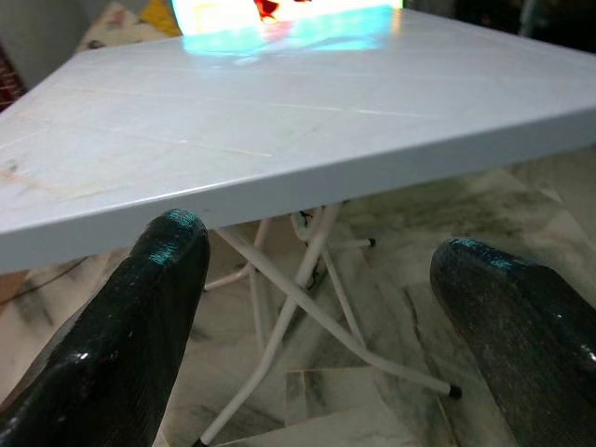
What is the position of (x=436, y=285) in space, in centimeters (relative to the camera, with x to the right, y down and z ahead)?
(3.7, 1.6, 10.3)

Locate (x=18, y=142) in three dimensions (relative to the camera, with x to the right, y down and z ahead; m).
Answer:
(-0.327, -0.100, 0.435)

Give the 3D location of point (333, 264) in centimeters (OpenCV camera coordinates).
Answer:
(10.0, 11.5, 116.5)

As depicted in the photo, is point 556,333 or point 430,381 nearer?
point 556,333

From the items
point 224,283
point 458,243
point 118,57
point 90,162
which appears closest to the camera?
point 458,243

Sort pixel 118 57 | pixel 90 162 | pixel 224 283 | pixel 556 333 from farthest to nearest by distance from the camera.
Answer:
pixel 224 283
pixel 118 57
pixel 90 162
pixel 556 333

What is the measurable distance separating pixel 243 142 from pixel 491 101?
8.87 inches

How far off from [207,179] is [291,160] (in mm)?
66

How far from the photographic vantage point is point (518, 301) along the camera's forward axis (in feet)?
0.23

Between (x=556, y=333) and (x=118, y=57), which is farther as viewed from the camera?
(x=118, y=57)

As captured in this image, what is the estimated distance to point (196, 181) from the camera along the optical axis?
0.29 meters

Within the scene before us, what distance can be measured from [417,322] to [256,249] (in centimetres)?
61.4

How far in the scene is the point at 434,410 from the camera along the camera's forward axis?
2.737ft

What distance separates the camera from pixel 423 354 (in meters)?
0.92

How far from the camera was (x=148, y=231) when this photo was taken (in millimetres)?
83

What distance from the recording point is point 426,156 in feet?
0.99

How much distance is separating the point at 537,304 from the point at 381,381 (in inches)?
35.30

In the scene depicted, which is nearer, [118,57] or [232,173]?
[232,173]

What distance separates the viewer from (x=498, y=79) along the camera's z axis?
0.38 m

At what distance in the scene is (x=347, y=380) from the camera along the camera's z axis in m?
0.89

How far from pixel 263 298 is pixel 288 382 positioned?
0.25 m

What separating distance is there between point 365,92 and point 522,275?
1.199 ft

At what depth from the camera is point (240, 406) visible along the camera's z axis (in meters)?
0.83
